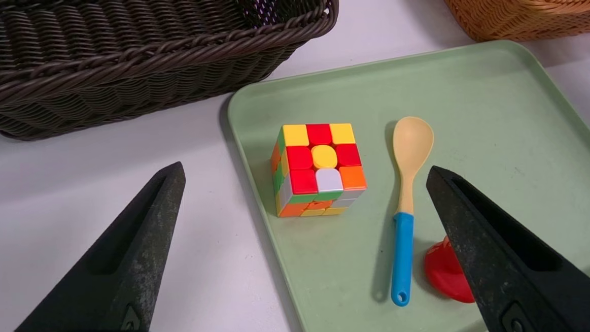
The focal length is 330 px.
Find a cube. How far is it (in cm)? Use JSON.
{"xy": [317, 168], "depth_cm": 23.1}
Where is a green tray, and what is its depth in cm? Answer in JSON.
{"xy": [515, 141], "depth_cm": 35.0}
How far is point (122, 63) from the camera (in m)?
0.190
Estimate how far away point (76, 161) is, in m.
0.263
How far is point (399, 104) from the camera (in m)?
0.341
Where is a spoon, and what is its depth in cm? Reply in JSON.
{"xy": [414, 132], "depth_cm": 31.7}
